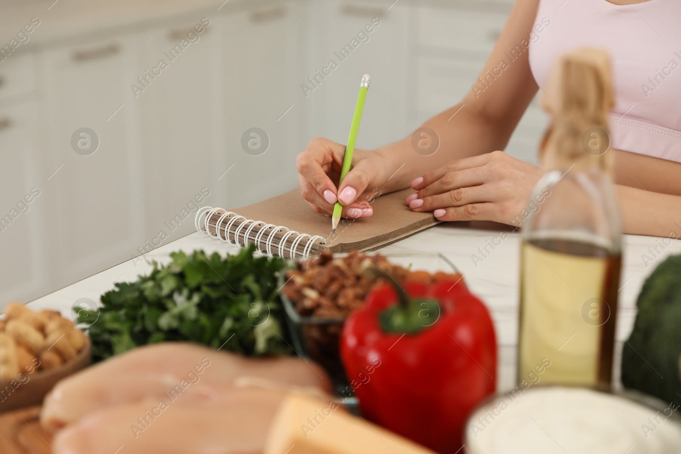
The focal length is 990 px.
In the real scene, the notebook at (311, 227) and the glass bowl at (330, 329) are separated by 0.37 metres, point to point.
Judging by eye, the glass bowl at (330, 329) is 0.67 metres from the camera.
The range from the camera to the green pencil at (351, 145) is 1.09 metres.
Depth-wise, of the raw chicken breast at (167, 379) and the notebook at (311, 227), the nearer is the raw chicken breast.
The camera depth at the green parsley at (195, 306) is 0.73 metres.
From the viewpoint of this photo, the spot at pixel (633, 44) is 1.19 metres away.
In camera coordinates, the spot at pixel (579, 183) has a depth of 0.60 metres.
